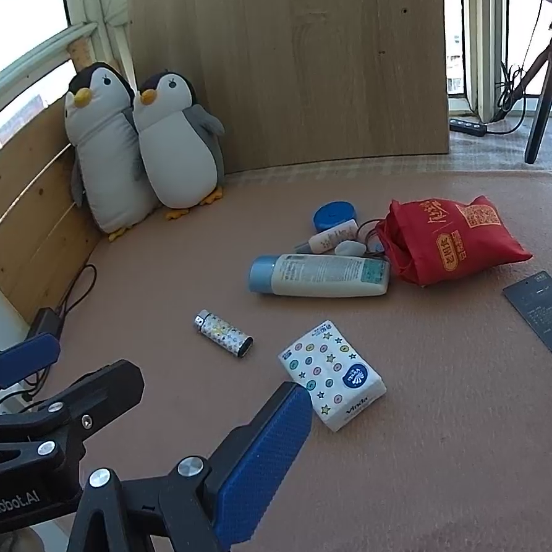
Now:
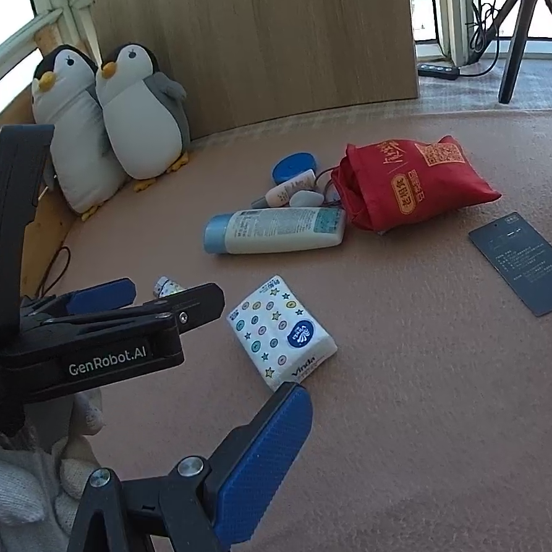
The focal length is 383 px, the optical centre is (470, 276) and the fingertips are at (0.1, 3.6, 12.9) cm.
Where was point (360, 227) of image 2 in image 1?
[405, 280]
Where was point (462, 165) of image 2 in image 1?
[499, 227]
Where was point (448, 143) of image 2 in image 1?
[484, 205]
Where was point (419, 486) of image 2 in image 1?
[461, 512]
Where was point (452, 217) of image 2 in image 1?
[487, 274]
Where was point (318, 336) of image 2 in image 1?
[371, 379]
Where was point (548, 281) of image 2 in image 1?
out of view
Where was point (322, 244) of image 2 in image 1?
[368, 293]
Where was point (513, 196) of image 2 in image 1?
[542, 256]
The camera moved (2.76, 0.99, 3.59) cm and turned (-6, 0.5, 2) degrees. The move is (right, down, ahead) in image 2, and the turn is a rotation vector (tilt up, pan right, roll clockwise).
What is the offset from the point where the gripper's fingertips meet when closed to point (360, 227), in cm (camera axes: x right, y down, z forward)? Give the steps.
Same point in image 1: (405, 280)
Lens distortion: too large to triangulate
Depth by eye ≈ 29.4 cm
Right of the camera ≈ -8.8 cm
Down from the camera ≈ -3.9 cm
From the fingertips = (right, down, depth) − fingertips = (-8.8, -3.9, 29.4) − (0.1, 3.6, 12.9) = (-8.9, -7.5, 16.5) cm
Would the fingertips close on that exact spot? no
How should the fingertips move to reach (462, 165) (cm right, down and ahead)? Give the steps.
Same point in image 1: (499, 227)
Lens distortion: small
Corrected for the turn = (499, 227) rotated by (6, -0.5, -2) degrees = (494, 185)
Disparity in x = 494 − 462 = 32 px
Pixels from centre = 494 − 470 = 24 px
Depth = (focal length × move right − pixels from centre × move ahead) / disparity = (383 × 2.76 − 24 × 3.59) / 32 = (1057.08 − 86.16) / 32 = 970.92 / 32 = 30.3 cm
Right of the camera ≈ -0.7 cm
Down from the camera ≈ -9.1 cm
From the fingertips = (right, down, depth) − fingertips = (-0.7, -9.1, 30.3) − (0.1, 3.6, 12.9) = (-0.8, -12.7, 17.4) cm
Would the fingertips close on that exact spot? no
